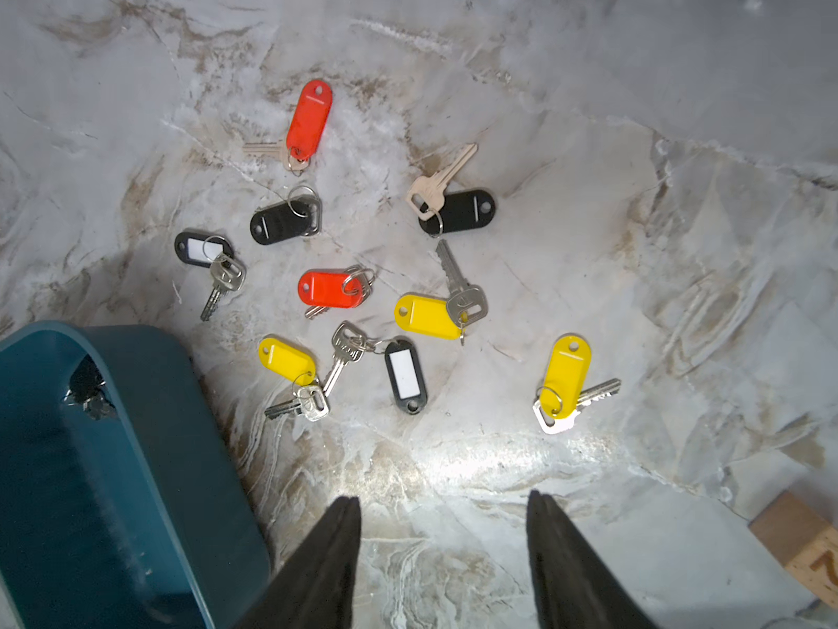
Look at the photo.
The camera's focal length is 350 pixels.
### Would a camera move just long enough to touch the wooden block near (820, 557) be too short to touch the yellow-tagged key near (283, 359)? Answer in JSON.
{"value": "yes"}

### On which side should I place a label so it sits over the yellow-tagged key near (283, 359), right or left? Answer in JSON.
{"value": "left"}

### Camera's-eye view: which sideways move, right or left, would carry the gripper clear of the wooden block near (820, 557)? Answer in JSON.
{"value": "left"}

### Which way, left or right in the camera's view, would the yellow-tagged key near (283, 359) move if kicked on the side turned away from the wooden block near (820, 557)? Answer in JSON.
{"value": "right"}

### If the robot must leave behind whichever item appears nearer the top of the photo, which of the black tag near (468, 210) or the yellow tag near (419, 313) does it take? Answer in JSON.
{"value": "the yellow tag"}

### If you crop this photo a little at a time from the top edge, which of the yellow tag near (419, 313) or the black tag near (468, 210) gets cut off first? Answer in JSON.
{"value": "the black tag"}

